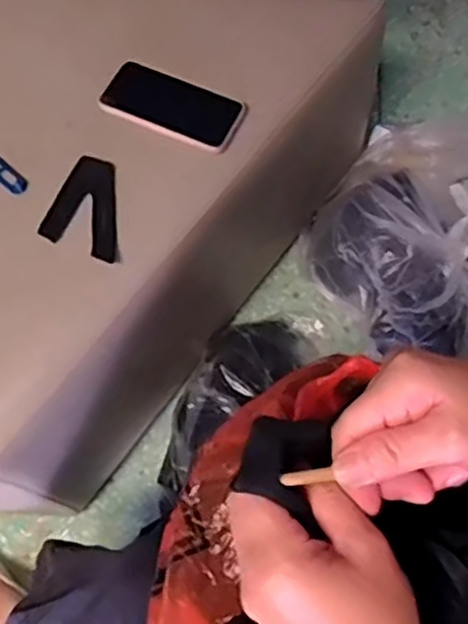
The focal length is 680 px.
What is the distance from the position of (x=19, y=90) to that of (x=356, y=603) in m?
0.723

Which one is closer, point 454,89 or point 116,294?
point 116,294

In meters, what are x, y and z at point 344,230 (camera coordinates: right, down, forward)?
(0.163, -0.120, 0.979)

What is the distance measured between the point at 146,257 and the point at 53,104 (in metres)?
0.230

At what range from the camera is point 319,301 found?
3.587 ft

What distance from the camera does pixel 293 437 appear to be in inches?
12.64

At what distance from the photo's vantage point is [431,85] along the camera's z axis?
4.381 feet

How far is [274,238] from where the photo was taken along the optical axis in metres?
1.080

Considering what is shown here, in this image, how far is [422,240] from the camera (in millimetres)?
950

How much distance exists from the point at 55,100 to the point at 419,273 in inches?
19.74

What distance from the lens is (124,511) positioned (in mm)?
982

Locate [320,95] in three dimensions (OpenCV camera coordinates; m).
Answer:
(0.117, -0.290, 0.890)

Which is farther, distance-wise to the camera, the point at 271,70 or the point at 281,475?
the point at 271,70

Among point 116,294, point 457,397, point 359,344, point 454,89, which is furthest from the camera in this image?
point 454,89

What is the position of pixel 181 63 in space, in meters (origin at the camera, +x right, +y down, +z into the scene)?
(-0.060, -0.293, 0.804)

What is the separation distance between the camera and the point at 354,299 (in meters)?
1.061

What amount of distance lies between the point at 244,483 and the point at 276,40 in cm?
65.4

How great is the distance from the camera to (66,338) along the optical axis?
701 millimetres

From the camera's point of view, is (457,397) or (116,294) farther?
(116,294)

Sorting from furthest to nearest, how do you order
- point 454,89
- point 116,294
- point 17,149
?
point 454,89 > point 17,149 > point 116,294

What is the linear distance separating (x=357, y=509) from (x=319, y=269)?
30.16 inches

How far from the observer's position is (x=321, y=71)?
875 mm

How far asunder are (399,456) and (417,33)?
1360mm
